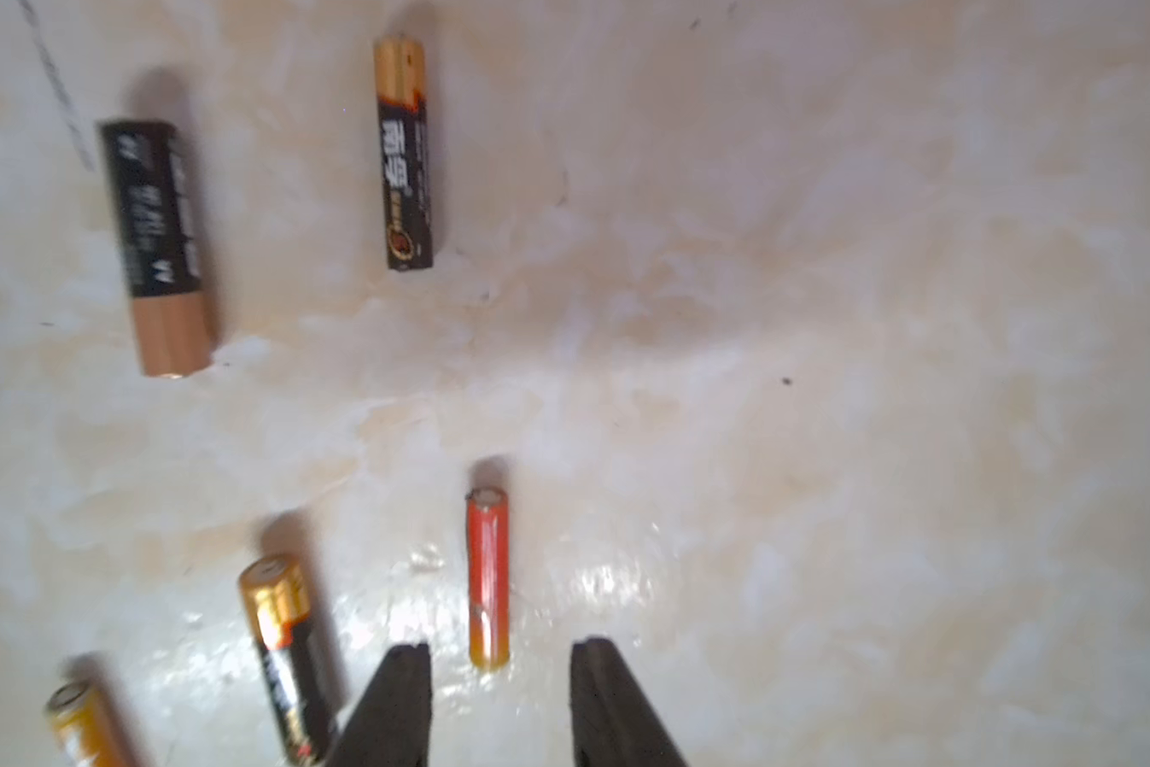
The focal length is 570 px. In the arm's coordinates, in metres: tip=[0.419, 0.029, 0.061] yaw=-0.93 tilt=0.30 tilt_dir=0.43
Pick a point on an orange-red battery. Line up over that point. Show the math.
Orange-red battery: pixel (486, 503)
Spot straight below the gripper: (485, 556)
Gap right in the image ≈ 0.000 m
Gap up in the image ≈ 0.013 m
Image right, in the arm's axes = (cos(yaw), sin(yaw)) = (cos(-0.93), sin(-0.93)) = (0.598, -0.802)
Image up, in the arm's axes = (-sin(yaw), cos(yaw)) = (0.802, 0.598)
Move = gap right × image right + gap up × image up = 0.000 × (0.598, -0.802) + 0.013 × (0.802, 0.598) = (0.010, 0.008) m
Target = tip + move = (0.419, 0.029) + (0.010, 0.008) = (0.429, 0.037) m
Length of the move = √(0.010² + 0.008²) = 0.013 m
Lined up before the move (within 0.02 m)? 0.013 < 0.02, so yes
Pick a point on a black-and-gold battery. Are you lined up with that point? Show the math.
Black-and-gold battery: pixel (276, 581)
Spot straight below the gripper: (485, 556)
Gap right in the image ≈ -0.049 m
Gap up in the image ≈ -0.004 m
Image right, in the arm's axes = (cos(yaw), sin(yaw)) = (cos(-0.93), sin(-0.93)) = (0.598, -0.802)
Image up, in the arm's axes = (-sin(yaw), cos(yaw)) = (0.802, 0.598)
Move = gap right × image right + gap up × image up = -0.049 × (0.598, -0.802) + (-0.004) × (0.802, 0.598) = (-0.033, 0.037) m
Target = tip + move = (0.419, 0.029) + (-0.033, 0.037) = (0.386, 0.066) m
Length of the move = √((-0.033)² + 0.037²) = 0.050 m
Lined up (within 0.02 m)? 0.050 ≥ 0.02, so no
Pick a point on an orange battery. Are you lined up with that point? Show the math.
Orange battery: pixel (76, 709)
Spot straight below the gripper: (485, 556)
Gap right in the image ≈ -0.102 m
Gap up in the image ≈ -0.038 m
Image right, in the arm's axes = (cos(yaw), sin(yaw)) = (cos(-0.93), sin(-0.93)) = (0.598, -0.802)
Image up, in the arm's axes = (-sin(yaw), cos(yaw)) = (0.802, 0.598)
Move = gap right × image right + gap up × image up = -0.102 × (0.598, -0.802) + (-0.038) × (0.802, 0.598) = (-0.091, 0.059) m
Target = tip + move = (0.419, 0.029) + (-0.091, 0.059) = (0.328, 0.088) m
Length of the move = √((-0.091)² + 0.059²) = 0.108 m
Lined up (within 0.02 m)? 0.108 ≥ 0.02, so no
